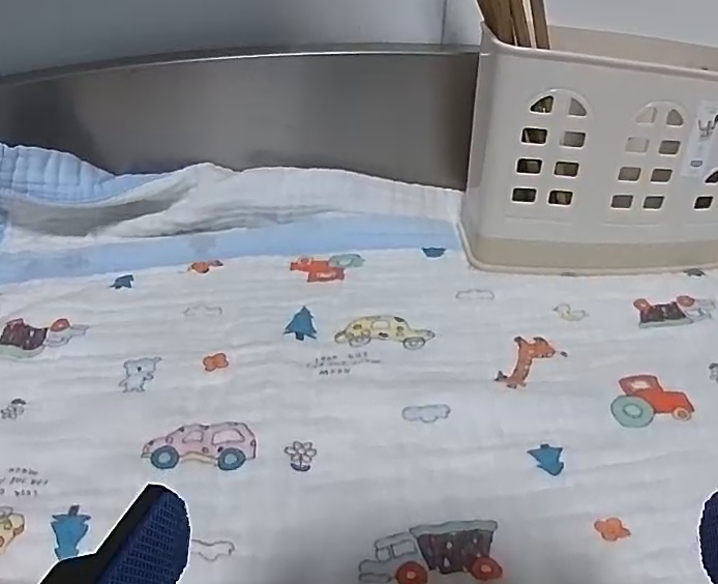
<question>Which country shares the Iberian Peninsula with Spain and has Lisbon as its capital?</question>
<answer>The country is Portugal.</answer>
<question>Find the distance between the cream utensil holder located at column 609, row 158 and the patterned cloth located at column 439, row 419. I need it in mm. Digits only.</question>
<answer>182</answer>
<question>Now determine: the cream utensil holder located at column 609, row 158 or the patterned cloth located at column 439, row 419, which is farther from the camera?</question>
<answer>cream utensil holder</answer>
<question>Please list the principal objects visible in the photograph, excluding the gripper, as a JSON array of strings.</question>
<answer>["patterned cloth", "cream perforated holder", "wooden sticks", "grey metallic panel"]</answer>
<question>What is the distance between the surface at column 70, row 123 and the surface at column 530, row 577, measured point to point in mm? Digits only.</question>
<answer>400</answer>
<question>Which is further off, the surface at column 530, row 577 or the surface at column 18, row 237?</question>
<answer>surface at column 18, row 237</answer>
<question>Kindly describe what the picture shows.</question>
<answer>The picture shows a white and blue cloth printed with vehicles, animals and trees, with a cream perforated holder containing wooden sticks at the upper right and a grey metallic panel behind.</answer>
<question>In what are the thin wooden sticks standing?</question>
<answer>In the cream perforated holder</answer>
